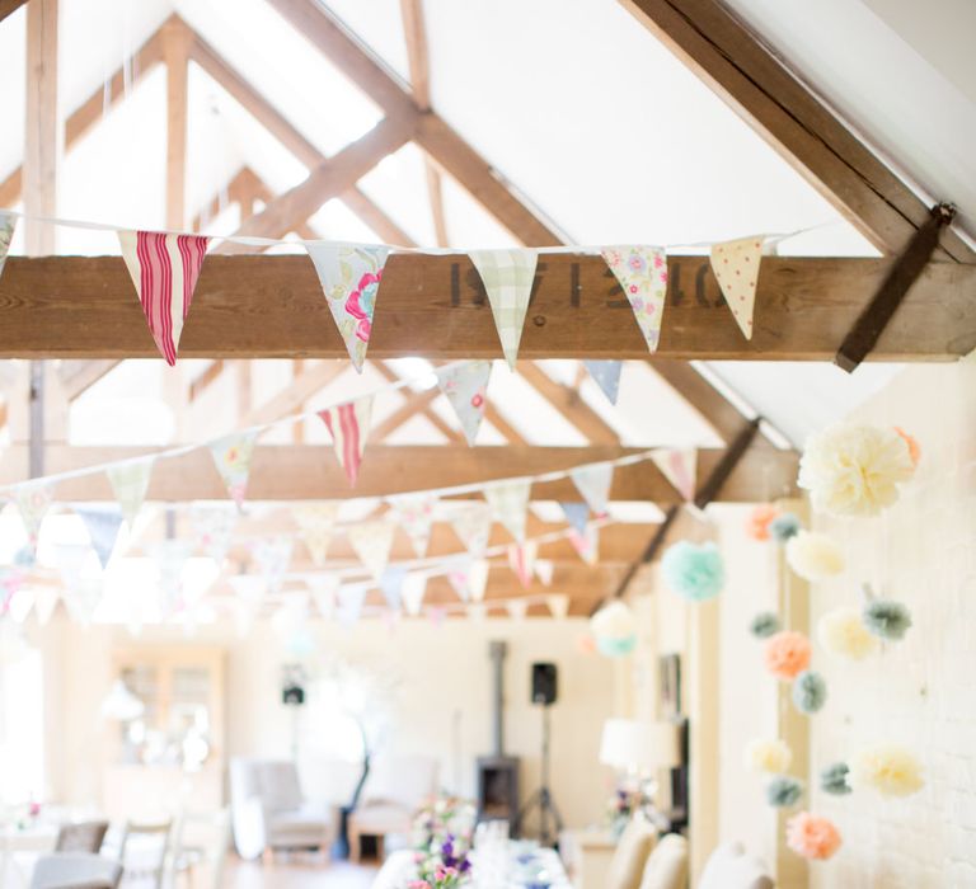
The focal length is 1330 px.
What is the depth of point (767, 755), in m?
5.48
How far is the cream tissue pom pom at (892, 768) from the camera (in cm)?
416.0
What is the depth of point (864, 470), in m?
4.04
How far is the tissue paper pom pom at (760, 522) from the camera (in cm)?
573.4
